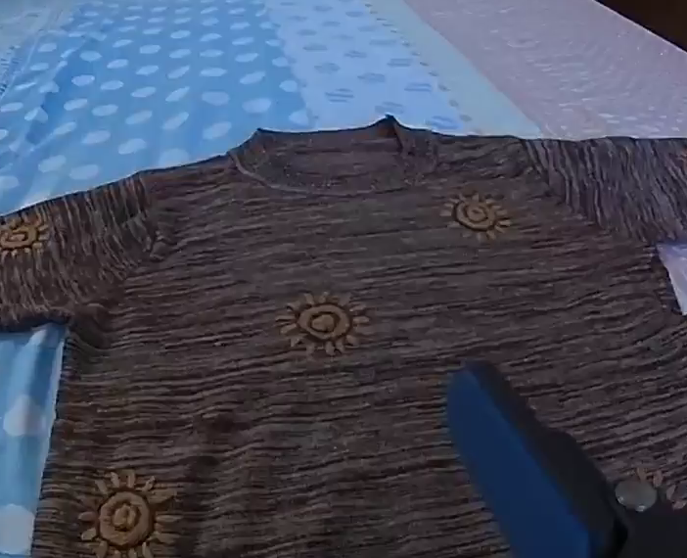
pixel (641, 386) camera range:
0.325 meters
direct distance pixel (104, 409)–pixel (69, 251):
0.173 meters
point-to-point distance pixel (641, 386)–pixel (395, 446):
0.155 meters
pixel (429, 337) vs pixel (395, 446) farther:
pixel (429, 337)
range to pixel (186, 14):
0.891 meters
